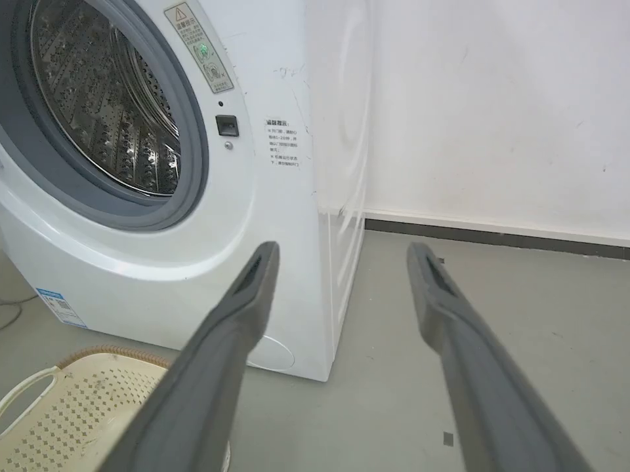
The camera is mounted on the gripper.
<question>If you measured straight from the spot at (254,134) to the spot at (14,149) with a ruler, what would you get (centimeters)?</question>
<answer>39.2 cm</answer>
<question>If you measured straight from the spot at (10,454) to the spot at (384,289) with a ruler, what would you get (centimeters)?</question>
<answer>70.4 cm</answer>
<question>If you measured straight from the spot at (161,154) to the spot at (130,360) with a ruler, what would you get (centimeters)?</question>
<answer>48.8 cm</answer>
<question>camera to the spot at (164,303) distance pls
Answer in centimeters.</question>
<answer>55.7 cm</answer>
<question>Is the camera closer to the spot at (254,134) than to the spot at (14,149)?</question>
<answer>Yes</answer>
<question>Depth reading at the spot at (130,360) (centimeters)?</question>
<answer>52.1 cm</answer>
<question>How far away does the spot at (384,289) sit from the point where this was shot (centimeters)?</question>
<answer>78.7 cm</answer>
<question>Is the spot at (161,154) at a shallower depth than the spot at (10,454)?</question>
<answer>No</answer>
